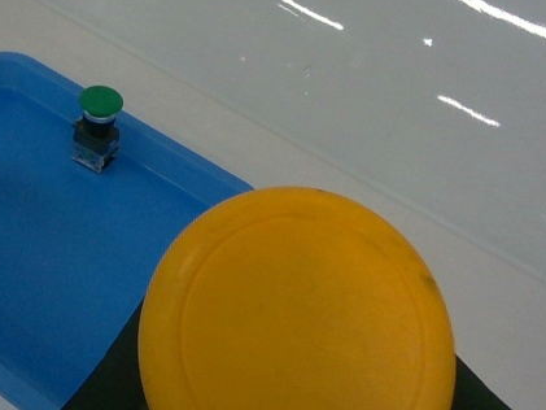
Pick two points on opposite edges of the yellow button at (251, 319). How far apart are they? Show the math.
Actual size ≈ 3.9 cm
Edge pixels: (140, 319), (449, 319)
Size in the image = 449 - 140 = 309 px
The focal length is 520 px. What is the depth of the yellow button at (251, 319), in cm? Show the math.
Distance from the camera = focal length × actual size / size in the image = 520 × 3.9 / 309 = 6.6 cm
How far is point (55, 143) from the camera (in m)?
0.494
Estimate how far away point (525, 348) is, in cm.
47.4
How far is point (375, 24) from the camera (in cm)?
55.2
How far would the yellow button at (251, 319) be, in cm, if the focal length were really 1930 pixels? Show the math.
Distance from the camera = focal length × actual size / size in the image = 1930 × 3.9 / 309 = 24.4 cm
